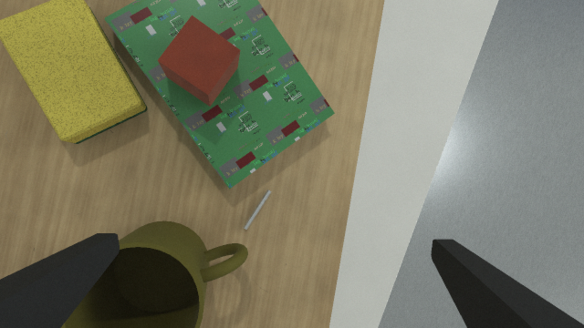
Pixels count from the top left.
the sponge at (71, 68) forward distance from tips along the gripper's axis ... 18.2 cm
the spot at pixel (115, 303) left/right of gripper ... left
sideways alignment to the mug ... left: 12.7 cm
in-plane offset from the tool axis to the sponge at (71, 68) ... left: 18.5 cm / up: 5.9 cm
